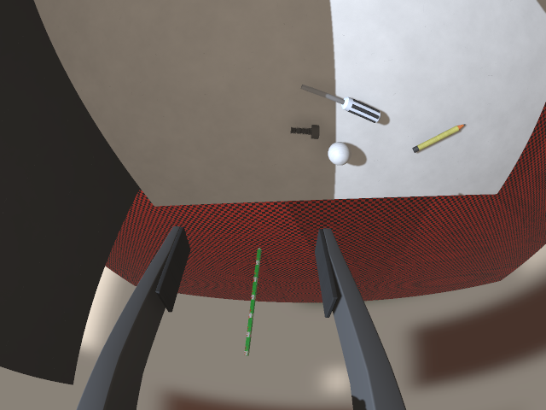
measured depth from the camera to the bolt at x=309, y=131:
14.0 in
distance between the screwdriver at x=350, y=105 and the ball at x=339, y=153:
3.2 in
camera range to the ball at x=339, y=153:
14.2 in
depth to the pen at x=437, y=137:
13.2 in
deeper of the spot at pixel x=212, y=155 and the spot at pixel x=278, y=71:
the spot at pixel x=212, y=155
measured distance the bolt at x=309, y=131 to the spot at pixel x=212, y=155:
7.4 in
